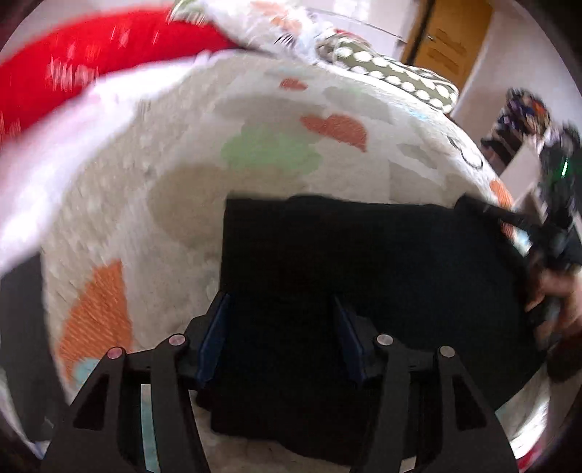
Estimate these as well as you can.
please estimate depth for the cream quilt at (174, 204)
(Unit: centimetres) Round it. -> 16 centimetres
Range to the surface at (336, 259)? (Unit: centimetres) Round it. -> 13 centimetres
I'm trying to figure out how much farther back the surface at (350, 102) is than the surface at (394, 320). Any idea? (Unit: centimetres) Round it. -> 19 centimetres
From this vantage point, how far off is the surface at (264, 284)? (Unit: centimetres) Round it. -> 12 centimetres
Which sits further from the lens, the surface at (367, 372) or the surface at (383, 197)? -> the surface at (383, 197)
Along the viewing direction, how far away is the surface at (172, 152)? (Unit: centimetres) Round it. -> 19 centimetres
